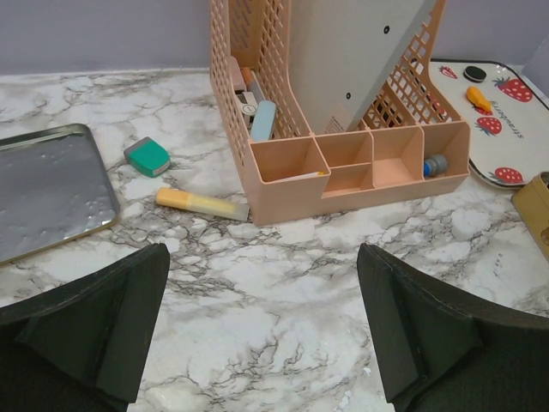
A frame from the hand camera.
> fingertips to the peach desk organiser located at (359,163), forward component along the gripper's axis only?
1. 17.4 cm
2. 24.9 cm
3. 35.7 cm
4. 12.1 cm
2. 24.9 cm
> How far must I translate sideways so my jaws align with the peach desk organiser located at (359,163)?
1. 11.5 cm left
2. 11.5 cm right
2. 11.5 cm right
